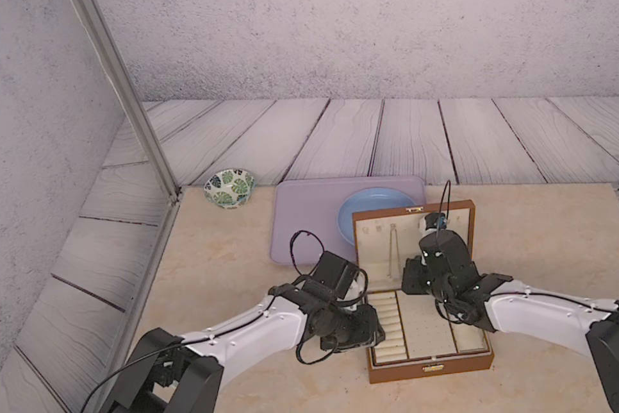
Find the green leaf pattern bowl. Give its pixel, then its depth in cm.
(232, 187), 121.9 cm
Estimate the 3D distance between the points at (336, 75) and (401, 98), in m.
0.151
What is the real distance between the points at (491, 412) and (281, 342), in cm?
45.0
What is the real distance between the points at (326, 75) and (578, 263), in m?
0.697
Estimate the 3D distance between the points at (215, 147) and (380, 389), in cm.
69.5
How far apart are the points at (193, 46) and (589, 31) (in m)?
0.798
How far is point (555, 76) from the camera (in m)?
1.039
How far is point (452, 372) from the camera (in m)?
0.890
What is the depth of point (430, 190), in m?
1.266
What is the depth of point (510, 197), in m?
1.228
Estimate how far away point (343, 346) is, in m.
0.812
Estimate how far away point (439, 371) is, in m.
0.876
